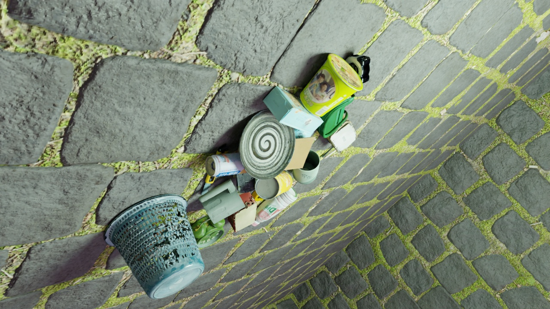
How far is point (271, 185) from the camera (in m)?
1.139
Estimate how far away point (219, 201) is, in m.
1.075
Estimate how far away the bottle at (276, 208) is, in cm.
141.8
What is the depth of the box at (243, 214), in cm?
128.9
